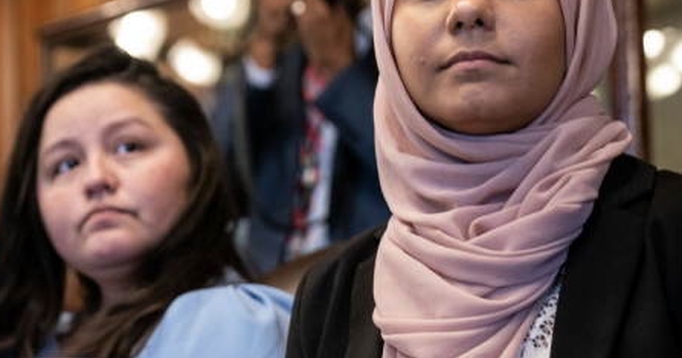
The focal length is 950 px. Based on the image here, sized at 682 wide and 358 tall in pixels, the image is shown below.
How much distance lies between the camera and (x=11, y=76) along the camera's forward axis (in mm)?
2719

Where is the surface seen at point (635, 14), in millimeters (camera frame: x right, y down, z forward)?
(477, -267, 1547)

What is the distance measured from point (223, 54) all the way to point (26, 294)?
2.33ft

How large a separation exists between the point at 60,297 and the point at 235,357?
1.61 feet

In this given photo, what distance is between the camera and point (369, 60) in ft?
5.36

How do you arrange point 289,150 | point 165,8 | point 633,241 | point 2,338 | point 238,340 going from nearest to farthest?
point 633,241 → point 238,340 → point 2,338 → point 289,150 → point 165,8

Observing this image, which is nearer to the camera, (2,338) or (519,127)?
(519,127)

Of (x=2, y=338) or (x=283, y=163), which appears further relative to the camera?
(x=283, y=163)

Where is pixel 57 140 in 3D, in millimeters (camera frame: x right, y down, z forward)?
(-424, -57, 1408)

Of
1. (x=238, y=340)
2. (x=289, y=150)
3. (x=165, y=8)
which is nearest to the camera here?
(x=238, y=340)

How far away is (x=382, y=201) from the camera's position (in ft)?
5.38

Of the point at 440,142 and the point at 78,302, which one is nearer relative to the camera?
the point at 440,142

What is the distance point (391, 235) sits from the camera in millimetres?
932

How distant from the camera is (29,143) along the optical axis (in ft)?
4.89

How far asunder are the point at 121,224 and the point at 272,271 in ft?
0.75

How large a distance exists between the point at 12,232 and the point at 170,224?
0.32 metres

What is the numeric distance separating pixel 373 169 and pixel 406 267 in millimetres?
759

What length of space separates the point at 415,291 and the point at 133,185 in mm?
618

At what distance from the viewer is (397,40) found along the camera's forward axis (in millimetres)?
920

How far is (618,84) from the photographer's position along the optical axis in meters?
1.55

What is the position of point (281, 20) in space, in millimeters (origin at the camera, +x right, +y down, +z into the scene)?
(-117, -311, 1859)

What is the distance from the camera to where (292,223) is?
1790 mm

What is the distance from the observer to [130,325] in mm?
1284
